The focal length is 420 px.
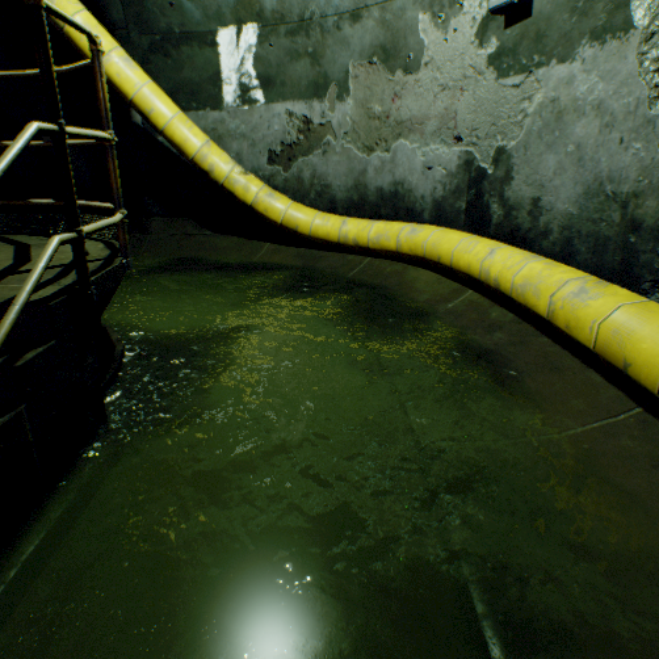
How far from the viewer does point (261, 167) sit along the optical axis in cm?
603

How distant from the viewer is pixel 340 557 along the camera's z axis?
184 cm

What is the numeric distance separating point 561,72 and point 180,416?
12.3 ft

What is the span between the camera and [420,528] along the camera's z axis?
6.54 feet

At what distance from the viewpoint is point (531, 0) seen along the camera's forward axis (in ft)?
10.8

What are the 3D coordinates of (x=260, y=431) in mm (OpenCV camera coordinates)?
(-431, 618, 2613)

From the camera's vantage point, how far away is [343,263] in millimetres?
5407

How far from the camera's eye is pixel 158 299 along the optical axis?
4.91 meters

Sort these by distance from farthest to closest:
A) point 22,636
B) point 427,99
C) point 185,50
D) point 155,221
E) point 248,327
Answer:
point 155,221 → point 185,50 → point 427,99 → point 248,327 → point 22,636

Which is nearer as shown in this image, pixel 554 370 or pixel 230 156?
pixel 554 370

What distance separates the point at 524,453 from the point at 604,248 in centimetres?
167

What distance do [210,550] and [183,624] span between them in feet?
0.99

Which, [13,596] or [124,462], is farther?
[124,462]

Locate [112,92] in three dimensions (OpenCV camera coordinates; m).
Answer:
(-5.30, -5.77, 9.57)

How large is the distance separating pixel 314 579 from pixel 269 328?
265 cm

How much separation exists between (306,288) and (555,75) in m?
3.04

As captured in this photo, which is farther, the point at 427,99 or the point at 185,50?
the point at 185,50

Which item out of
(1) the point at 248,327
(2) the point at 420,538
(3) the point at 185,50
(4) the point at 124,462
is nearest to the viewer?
(2) the point at 420,538

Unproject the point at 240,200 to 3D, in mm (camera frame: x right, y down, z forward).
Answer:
(-1222, -1776, 5575)

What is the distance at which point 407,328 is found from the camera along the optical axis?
3.78 metres

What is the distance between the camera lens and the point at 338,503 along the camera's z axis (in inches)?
83.0

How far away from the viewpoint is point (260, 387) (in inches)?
122

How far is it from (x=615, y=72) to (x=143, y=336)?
4.19 meters
